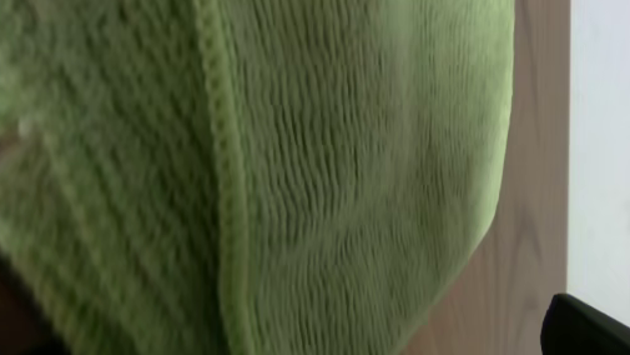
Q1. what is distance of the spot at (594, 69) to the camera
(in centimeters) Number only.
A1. 27.3

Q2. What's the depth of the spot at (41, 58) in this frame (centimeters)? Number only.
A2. 7.6

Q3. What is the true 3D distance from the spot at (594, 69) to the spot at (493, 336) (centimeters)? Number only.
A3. 20.6

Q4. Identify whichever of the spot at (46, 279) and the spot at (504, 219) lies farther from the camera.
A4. spot at (504, 219)

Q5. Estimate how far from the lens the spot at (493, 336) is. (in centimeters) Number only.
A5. 27.7

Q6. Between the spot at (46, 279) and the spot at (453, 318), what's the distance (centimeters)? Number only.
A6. 20.1

